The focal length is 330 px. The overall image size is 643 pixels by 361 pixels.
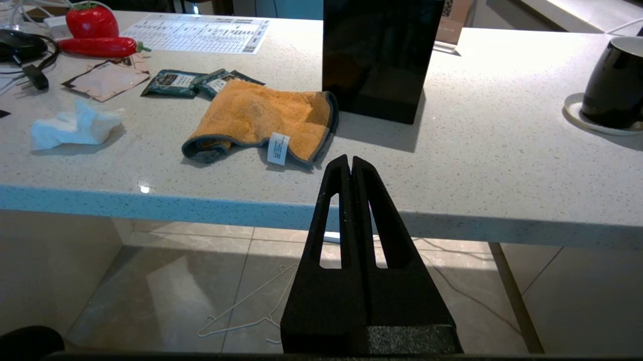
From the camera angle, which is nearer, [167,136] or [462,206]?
[462,206]

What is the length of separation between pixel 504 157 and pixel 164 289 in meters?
1.258

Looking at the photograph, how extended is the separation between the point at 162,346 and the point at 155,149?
3.206 feet

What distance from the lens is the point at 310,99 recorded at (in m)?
0.475

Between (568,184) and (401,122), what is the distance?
21.2 centimetres

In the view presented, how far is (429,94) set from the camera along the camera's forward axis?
1.714 ft

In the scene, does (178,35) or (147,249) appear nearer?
(178,35)

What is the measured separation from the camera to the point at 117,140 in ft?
1.336

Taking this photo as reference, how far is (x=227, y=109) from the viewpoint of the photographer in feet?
1.303

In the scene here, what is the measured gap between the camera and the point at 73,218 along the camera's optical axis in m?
1.108

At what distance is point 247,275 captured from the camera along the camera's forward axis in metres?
1.280

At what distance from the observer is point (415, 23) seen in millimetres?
369

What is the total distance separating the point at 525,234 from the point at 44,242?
127.8cm

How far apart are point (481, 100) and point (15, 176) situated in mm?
627

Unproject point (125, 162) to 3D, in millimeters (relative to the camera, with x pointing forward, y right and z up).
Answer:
(378, -230, 27)

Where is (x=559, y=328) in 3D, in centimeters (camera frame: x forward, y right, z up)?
(95.9, 71.2, -42.8)

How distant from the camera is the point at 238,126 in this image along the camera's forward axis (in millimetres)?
395

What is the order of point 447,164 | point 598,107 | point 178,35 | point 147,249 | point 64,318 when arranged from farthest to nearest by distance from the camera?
point 147,249 > point 64,318 > point 178,35 > point 598,107 > point 447,164

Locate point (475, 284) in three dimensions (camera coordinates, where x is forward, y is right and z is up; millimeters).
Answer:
(1256, 600, -387)

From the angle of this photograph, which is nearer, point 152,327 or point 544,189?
point 544,189

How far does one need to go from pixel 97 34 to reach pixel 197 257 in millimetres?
945

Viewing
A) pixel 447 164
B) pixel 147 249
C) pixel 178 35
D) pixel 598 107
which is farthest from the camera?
pixel 147 249

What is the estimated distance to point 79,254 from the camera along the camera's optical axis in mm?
1142
